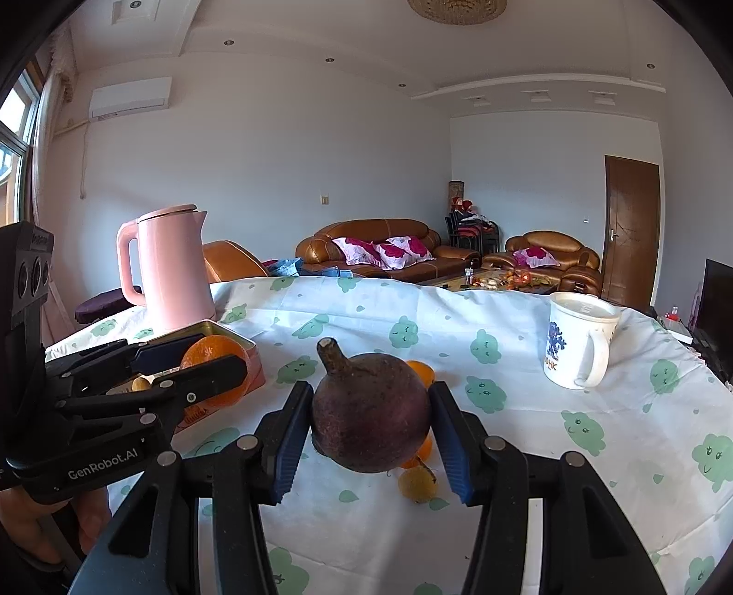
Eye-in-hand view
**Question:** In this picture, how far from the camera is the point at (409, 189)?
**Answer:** 3.798 meters

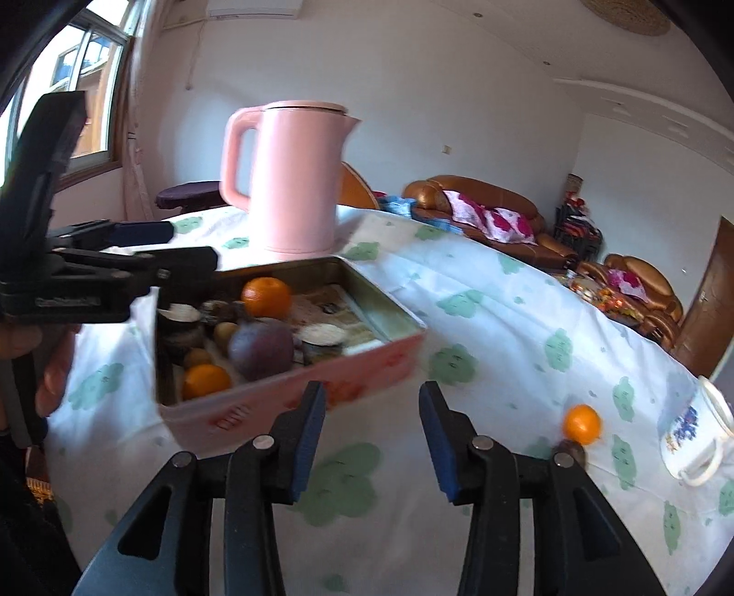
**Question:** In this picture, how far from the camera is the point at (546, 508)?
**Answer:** 0.051 meters

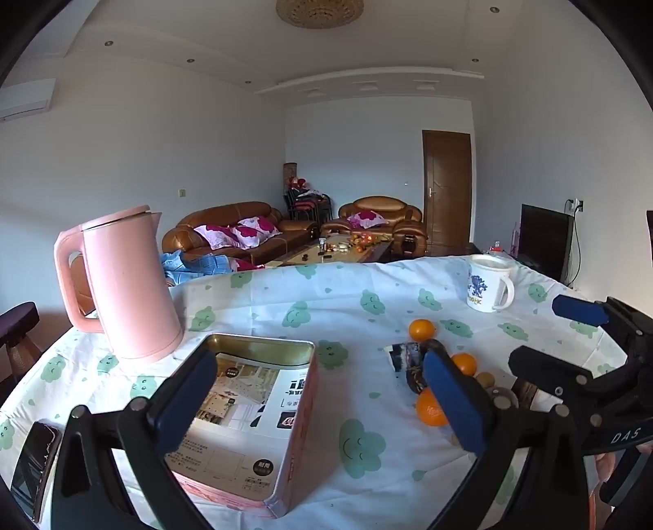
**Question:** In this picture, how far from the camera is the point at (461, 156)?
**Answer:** 3.414 meters

